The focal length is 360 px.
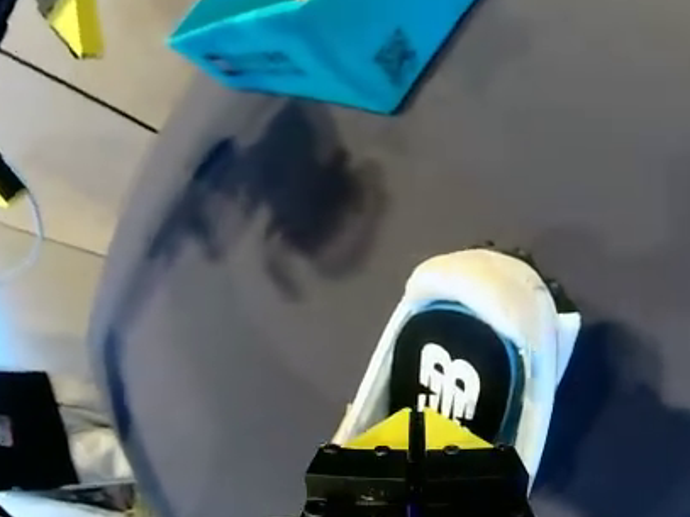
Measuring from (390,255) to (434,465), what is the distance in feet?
0.67

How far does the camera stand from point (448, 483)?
0.07 m

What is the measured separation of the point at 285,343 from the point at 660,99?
37.5 cm

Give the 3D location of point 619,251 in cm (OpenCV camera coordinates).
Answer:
(17.0, -0.7, 17.6)

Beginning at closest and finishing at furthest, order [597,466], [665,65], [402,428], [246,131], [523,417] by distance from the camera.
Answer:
[402,428]
[523,417]
[597,466]
[665,65]
[246,131]

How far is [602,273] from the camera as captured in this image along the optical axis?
180 millimetres

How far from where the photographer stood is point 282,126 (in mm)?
394

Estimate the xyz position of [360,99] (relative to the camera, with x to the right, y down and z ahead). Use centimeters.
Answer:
(0.9, -14.8, 30.9)

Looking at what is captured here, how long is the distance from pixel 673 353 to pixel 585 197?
0.12 m

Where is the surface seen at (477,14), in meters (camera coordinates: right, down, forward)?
(0.119, -0.255, 0.286)

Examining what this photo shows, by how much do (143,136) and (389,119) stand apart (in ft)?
4.56

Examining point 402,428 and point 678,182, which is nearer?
point 402,428

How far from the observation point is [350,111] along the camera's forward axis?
1.107 ft

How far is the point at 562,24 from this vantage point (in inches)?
9.13

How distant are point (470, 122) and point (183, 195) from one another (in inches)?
16.30

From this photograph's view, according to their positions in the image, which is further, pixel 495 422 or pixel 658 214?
pixel 658 214

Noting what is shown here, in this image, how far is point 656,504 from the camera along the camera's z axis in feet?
0.38

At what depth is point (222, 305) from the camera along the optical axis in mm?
372

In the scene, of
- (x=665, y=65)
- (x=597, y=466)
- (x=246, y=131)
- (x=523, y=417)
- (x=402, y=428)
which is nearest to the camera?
(x=402, y=428)

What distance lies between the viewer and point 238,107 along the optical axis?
475 mm

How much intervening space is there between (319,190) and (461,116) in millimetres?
144

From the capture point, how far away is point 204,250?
420 mm

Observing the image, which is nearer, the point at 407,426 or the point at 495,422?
the point at 407,426
